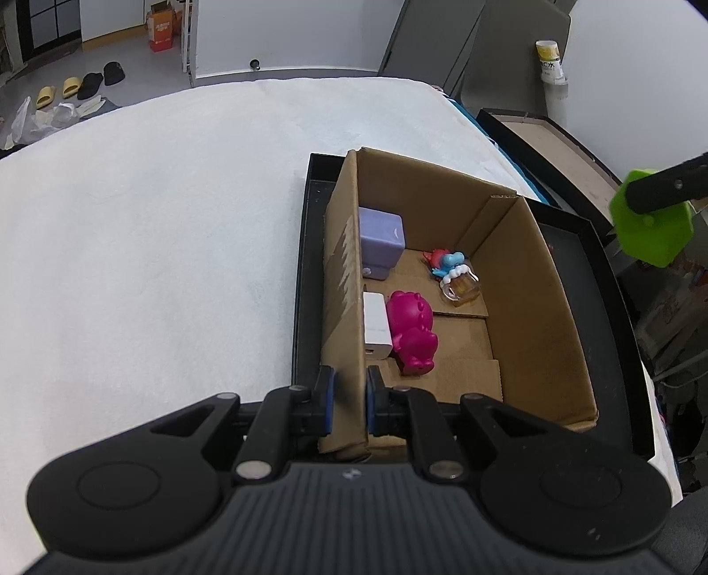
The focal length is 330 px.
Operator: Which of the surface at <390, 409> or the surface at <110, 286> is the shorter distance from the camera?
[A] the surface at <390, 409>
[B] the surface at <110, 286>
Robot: A
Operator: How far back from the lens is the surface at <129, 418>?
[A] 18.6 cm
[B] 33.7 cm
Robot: A
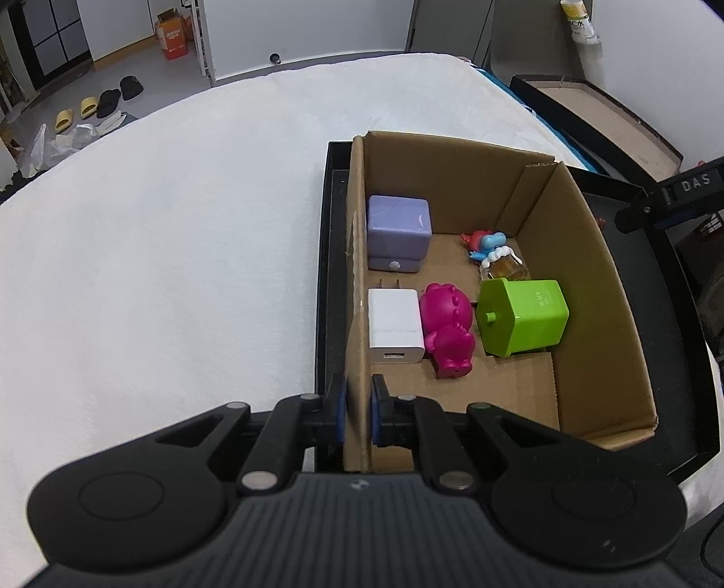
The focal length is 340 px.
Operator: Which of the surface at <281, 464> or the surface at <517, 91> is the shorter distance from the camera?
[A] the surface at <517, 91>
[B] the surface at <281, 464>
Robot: B
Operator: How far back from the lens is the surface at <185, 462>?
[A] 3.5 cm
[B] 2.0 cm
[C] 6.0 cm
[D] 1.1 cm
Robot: C
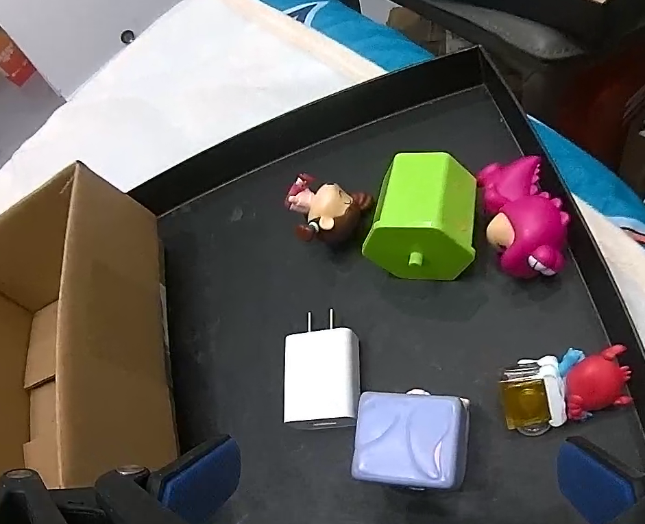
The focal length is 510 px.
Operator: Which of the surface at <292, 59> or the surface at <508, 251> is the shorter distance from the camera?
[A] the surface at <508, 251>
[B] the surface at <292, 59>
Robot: A
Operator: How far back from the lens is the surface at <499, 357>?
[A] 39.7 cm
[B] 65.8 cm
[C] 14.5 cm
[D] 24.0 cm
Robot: D
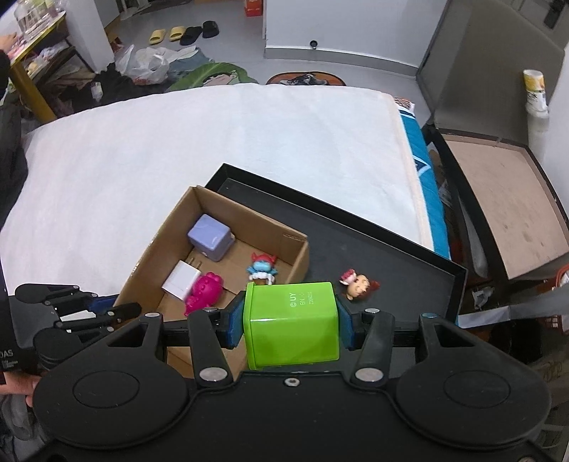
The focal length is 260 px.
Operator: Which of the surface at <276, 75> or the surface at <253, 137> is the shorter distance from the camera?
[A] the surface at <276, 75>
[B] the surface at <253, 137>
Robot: B
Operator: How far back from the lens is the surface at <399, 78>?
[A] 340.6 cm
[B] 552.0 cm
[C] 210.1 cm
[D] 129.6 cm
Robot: D
